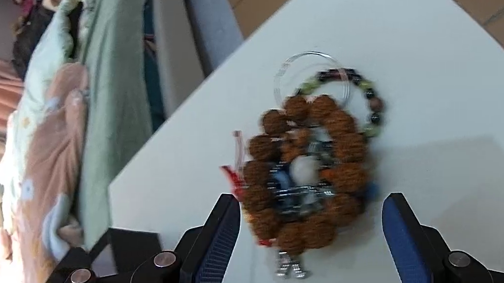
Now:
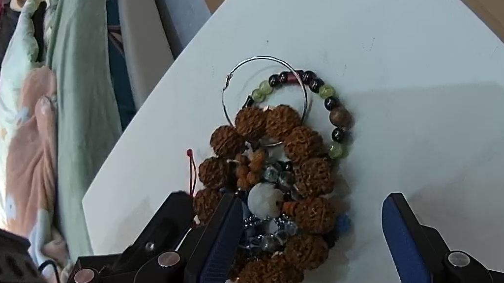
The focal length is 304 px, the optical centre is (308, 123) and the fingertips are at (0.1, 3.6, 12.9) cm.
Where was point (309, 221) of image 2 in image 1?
[346, 179]
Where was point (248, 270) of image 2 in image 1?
[286, 230]
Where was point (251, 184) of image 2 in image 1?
[294, 157]
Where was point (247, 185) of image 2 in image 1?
[290, 158]
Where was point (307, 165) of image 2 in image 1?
[344, 138]
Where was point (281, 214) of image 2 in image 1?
[320, 181]
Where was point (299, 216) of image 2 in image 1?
[337, 177]
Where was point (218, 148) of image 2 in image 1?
[267, 126]
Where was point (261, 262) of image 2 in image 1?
[298, 222]
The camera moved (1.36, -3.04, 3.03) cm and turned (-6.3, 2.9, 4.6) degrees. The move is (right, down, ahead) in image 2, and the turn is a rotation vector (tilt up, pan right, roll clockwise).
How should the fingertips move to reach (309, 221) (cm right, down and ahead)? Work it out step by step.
Match in image 1: (346, 179)
Lens distortion: small
Corrected for the turn = (346, 179) rotated by (6.3, -2.9, -4.6) degrees = (333, 142)
Disparity in y = 142 − 221 = -79 px
Pixels from centre = 142 − 123 = 19 px
Depth = (focal length × move down − pixels from centre × move ahead) ÷ disparity = (304 × (-3.04) − 19 × 3.03) ÷ (-79) = (-924.16 − 57.57) ÷ (-79) = -981.73 ÷ (-79) = 12.4 cm
Right of the camera = (x − centre x) × depth ÷ focal length = (309 − 308) × 12.4 ÷ 304 = 0.0 cm
Down from the camera = (y − centre y) × depth ÷ focal length = (221 − 123) × 12.4 ÷ 304 = 4.0 cm
Offset = (right, down, depth) − fingertips = (0.0, 4.0, 12.4) − (0.1, 3.6, 12.9) = (-0.1, 0.4, -0.5) cm
Between the fingers? yes
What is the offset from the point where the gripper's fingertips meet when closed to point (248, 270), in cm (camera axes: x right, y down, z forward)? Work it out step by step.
Match in image 1: (286, 230)
Lens distortion: too large to triangulate
Depth ≈ 13.5 cm
Right of the camera ≈ -3.0 cm
Down from the camera ≈ 7.2 cm
Offset = (right, down, depth) − fingertips = (-3.0, 7.2, 13.5) − (0.1, 3.6, 12.9) = (-3.1, 3.6, 0.6) cm
Between the fingers? no
